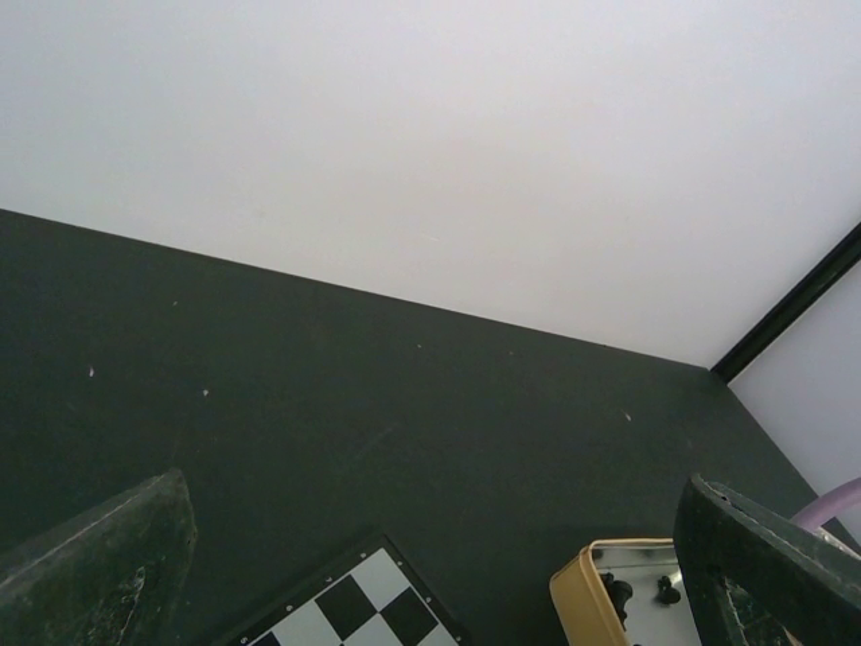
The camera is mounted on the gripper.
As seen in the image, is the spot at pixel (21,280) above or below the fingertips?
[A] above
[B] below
[A]

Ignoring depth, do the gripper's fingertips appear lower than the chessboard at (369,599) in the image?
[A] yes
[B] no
[B]

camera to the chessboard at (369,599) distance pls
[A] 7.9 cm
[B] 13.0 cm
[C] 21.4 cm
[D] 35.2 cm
[D]

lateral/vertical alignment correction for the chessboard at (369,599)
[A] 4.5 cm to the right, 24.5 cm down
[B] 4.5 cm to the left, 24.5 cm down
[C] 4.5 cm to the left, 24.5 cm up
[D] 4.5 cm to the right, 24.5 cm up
[B]

